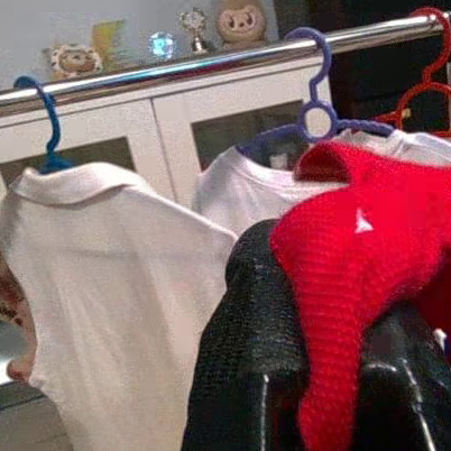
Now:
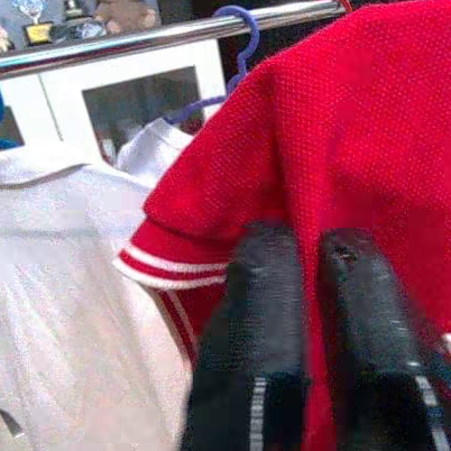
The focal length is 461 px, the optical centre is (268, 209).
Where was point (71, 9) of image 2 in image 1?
[197, 50]
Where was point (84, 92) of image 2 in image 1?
[193, 125]
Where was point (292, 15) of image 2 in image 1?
[374, 35]
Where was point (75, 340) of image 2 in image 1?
[127, 363]
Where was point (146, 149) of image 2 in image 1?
[218, 179]
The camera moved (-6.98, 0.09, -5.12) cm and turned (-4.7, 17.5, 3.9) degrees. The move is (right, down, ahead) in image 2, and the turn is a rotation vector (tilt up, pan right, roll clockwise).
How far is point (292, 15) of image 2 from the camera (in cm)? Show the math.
Match in image 1: (374, 35)
Lens distortion: small
Without the rotation = (374, 35) rotated by (4.7, -17.5, -3.9) degrees = (219, -8)
Shift in x = 219 - 292 = -73 px
Pixels from centre = 219 - 268 = -49 px
Depth = (focal length × move right - pixels from centre × move ahead) / shift = (461 × (-6.98) - (-49) × (-5.12)) / (-73) = (-3217.78 - 250.88) / (-73) = -3468.66 / (-73) = 47.5 cm
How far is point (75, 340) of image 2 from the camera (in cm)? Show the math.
Match in image 1: (127, 363)
Lens distortion: small
Without the rotation = (127, 363) rotated by (4.7, -17.5, -3.9) degrees = (-30, 357)
Shift in x = -30 - 75 = -105 px
Pixels from centre = -30 - 268 = -298 px
Depth = (focal length × move right - pixels from centre × move ahead) / shift = (461 × (-6.98) - (-298) × (-5.12)) / (-105) = (-3217.78 - 1525.76) / (-105) = -4743.54 / (-105) = 45.2 cm
